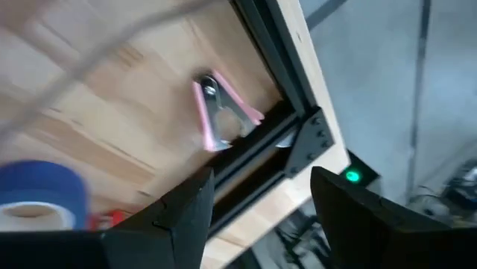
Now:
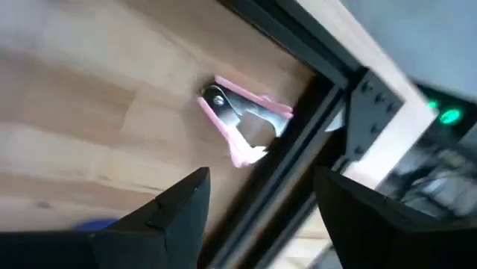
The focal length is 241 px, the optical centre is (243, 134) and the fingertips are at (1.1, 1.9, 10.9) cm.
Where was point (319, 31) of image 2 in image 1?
[300, 66]
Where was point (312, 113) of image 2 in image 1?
[272, 127]
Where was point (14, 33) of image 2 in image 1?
out of view
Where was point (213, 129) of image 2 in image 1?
[194, 112]
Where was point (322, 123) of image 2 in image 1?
[276, 139]
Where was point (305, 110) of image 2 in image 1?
[267, 124]
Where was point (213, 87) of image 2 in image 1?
[209, 79]
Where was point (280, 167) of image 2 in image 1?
[234, 164]
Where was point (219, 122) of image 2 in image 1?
[205, 108]
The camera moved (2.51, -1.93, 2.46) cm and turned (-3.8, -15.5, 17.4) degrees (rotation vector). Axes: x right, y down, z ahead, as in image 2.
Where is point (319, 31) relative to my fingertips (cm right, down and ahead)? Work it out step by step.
Same point in image 1: (300, 66)
Lens distortion: small
Corrected for the turn = (300, 66) rotated by (3.8, 15.5, -17.4) degrees = (347, 15)
Shift in x = 347 - 319 = 28 px
Pixels from centre = 347 - 243 = 104 px
Depth = (focal length * move right - pixels from centre * move ahead) / shift = (241 * 2.51 - 104 * 2.46) / 28 = (604.91 - 255.84) / 28 = 349.07 / 28 = 12.5 cm
Right of the camera = (x - centre x) * depth / focal length = (319 - 243) * 12.5 / 241 = 3.9 cm
Down from the camera = (y - centre y) * depth / focal length = (31 - 134) * 12.5 / 241 = -5.3 cm
Offset = (right, down, depth) - fingertips = (3.9, -5.3, 12.5) - (1.1, 1.9, 10.9) = (2.8, -7.2, 1.6) cm
If I closed now, would that point be between the fingertips? no
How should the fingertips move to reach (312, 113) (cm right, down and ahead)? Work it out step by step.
Same point in image 1: (272, 127)
Lens distortion: small
Corrected for the turn = (272, 127) rotated by (3.8, 15.5, -17.4) degrees = (335, 91)
Shift in x = 335 - 312 = 23 px
Pixels from centre = 335 - 243 = 92 px
Depth = (focal length * move right - pixels from centre * move ahead) / shift = (241 * 2.51 - 92 * 2.46) / 23 = (604.91 - 226.32) / 23 = 378.59 / 23 = 16.5 cm
Right of the camera = (x - centre x) * depth / focal length = (312 - 243) * 16.5 / 241 = 4.7 cm
Down from the camera = (y - centre y) * depth / focal length = (113 - 134) * 16.5 / 241 = -1.4 cm
Offset = (right, down, depth) - fingertips = (4.7, -1.4, 16.5) - (1.1, 1.9, 10.9) = (3.6, -3.3, 5.6) cm
If I closed now, would that point be between the fingertips? no
